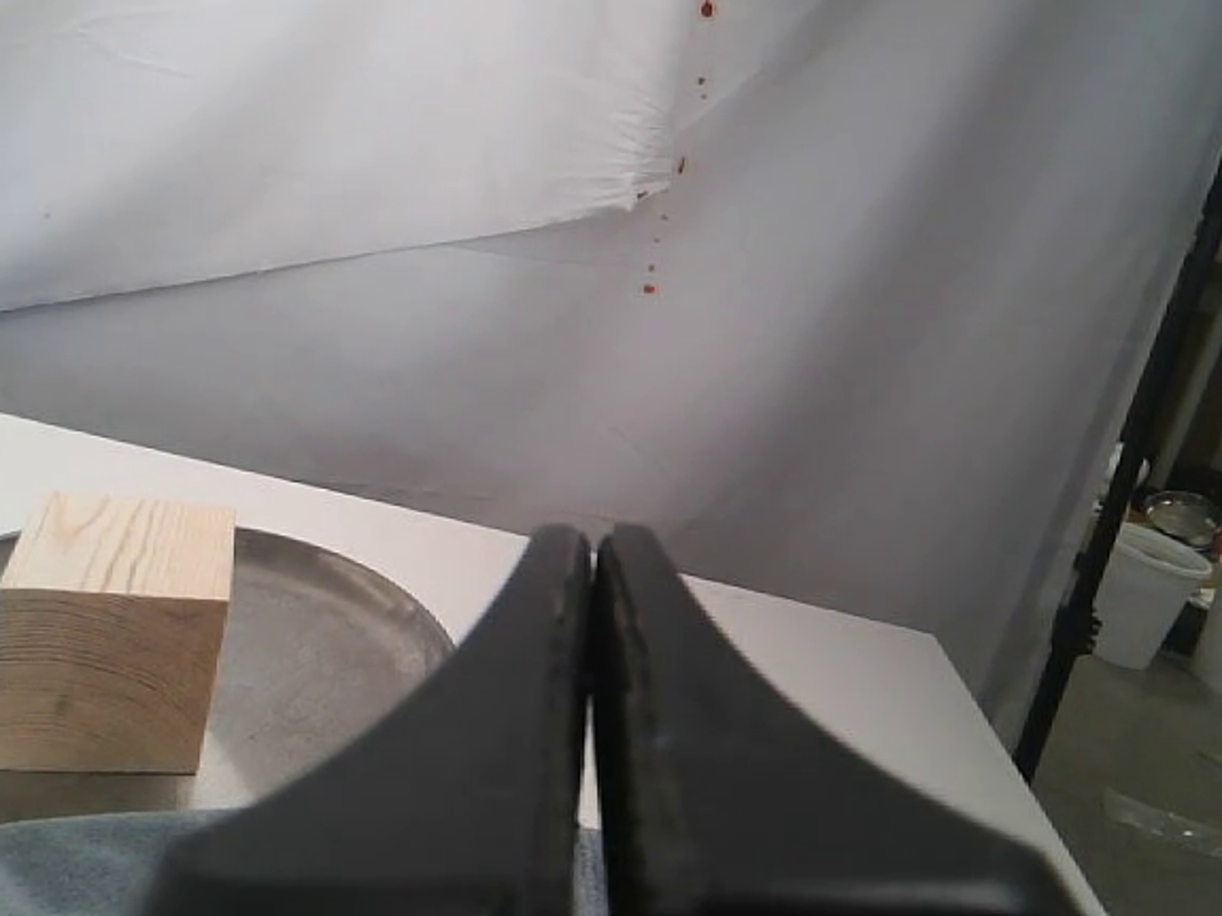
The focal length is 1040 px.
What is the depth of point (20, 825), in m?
0.32
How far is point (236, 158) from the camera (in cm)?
91.4
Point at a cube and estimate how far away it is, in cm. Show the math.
Pixel: (109, 630)
Endpoints: (94, 772), (126, 498)
Size in pixels = sqrt((126 - 94)**2 + (772 - 498)**2) = 276 px
Real size ~ 11.1 cm
Depth = focal length * real size / size in pixels = 1040 * 11.1 / 276 = 41.8 cm
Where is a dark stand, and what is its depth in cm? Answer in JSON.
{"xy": [1133, 430], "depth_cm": 96.3}
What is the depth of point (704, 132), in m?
0.93
